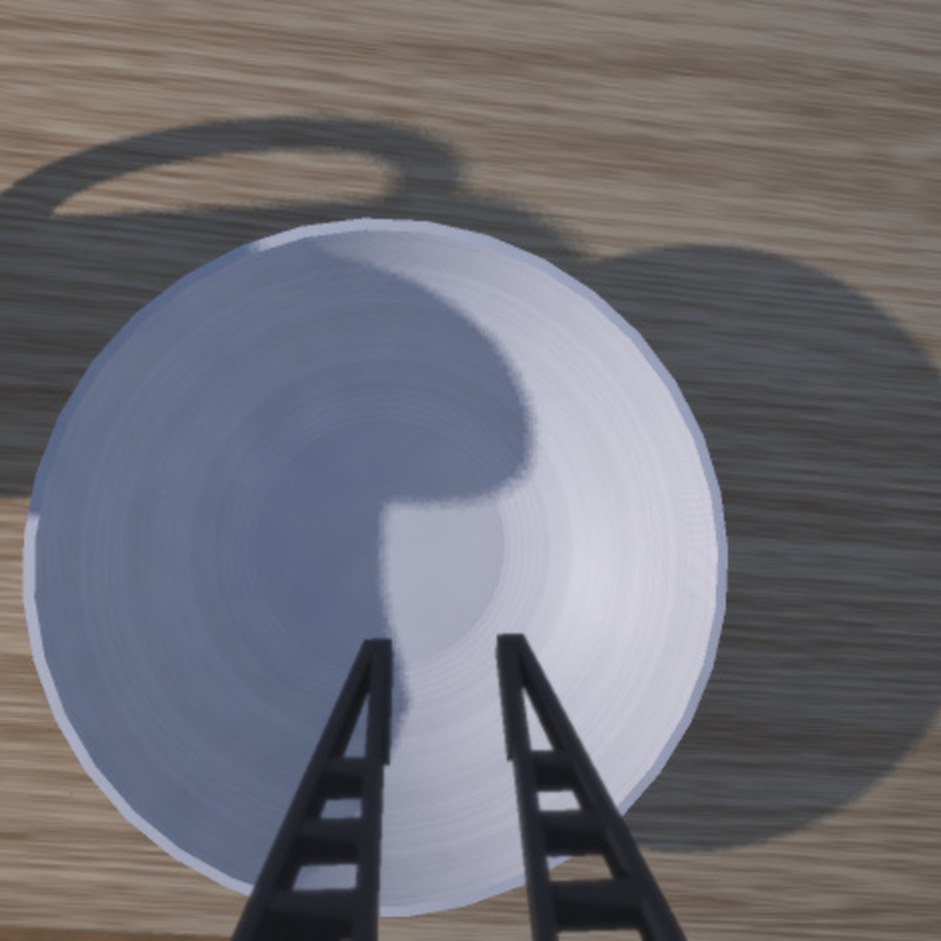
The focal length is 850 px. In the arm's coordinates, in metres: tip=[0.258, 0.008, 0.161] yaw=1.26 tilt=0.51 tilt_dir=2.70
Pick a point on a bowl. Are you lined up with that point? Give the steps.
Bowl: at (350, 513)
Going straight down, the gripper lands at: (408, 529)
Error right in the image ≈ -0.019 m
Error up in the image ≈ 0.006 m
Image right, in the arm's axes = (cos(yaw), sin(yaw)) = (cos(1.26), sin(1.26)) = (0.306, 0.952)
Image up, in the arm's axes = (-sin(yaw), cos(yaw)) = (-0.952, 0.306)
Move = error right × image right + error up × image up = -0.019 × (0.306, 0.952) + 0.006 × (-0.952, 0.306) = (-0.012, -0.016) m
Target = tip + move = (0.258, 0.008) + (-0.012, -0.016) = (0.246, -0.008) m
Distance to move = √((-0.012)² + (-0.016)²) = 0.02000 m
Lined up (within 0.02 m)? 0.02000 ≥ 0.02, so no
